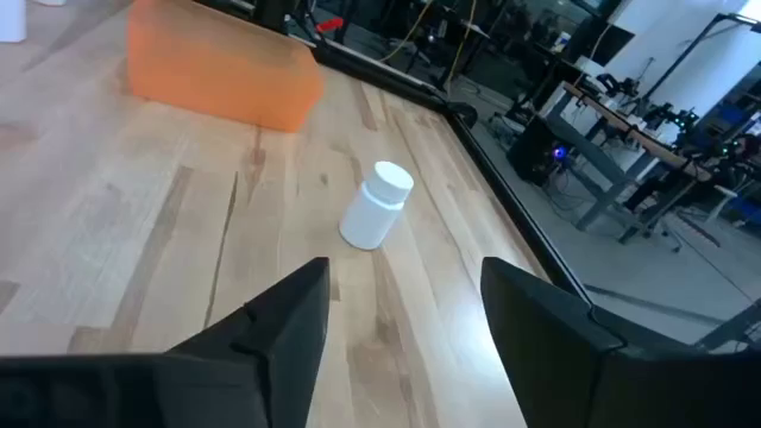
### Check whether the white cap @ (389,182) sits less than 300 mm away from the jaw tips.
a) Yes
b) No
a

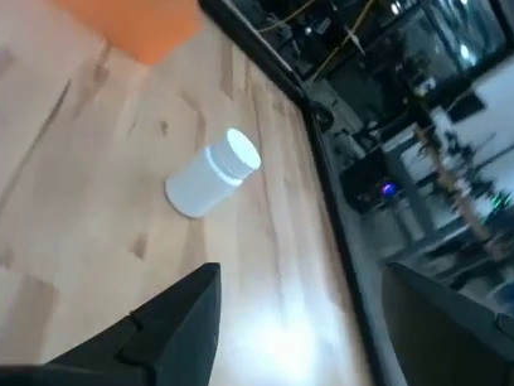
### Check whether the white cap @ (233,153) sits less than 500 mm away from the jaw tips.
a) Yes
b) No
a

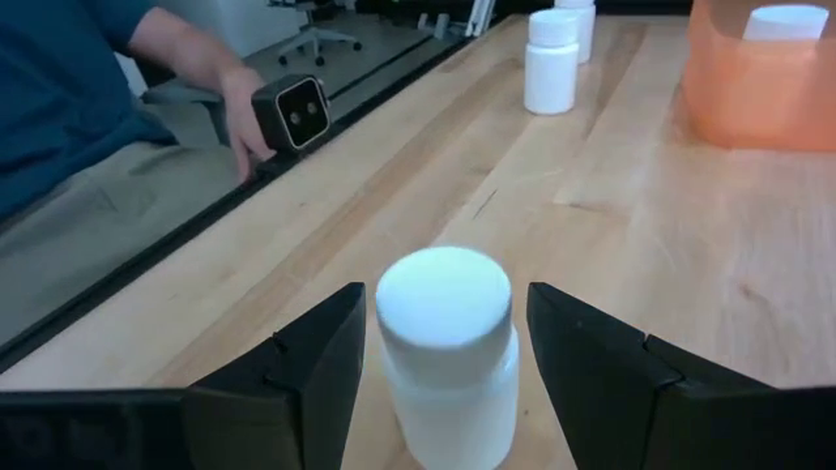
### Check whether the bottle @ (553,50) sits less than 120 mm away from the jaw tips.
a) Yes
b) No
b

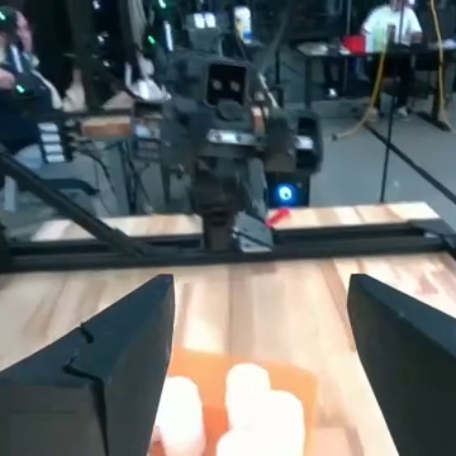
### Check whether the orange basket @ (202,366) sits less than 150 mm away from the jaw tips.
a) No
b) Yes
a

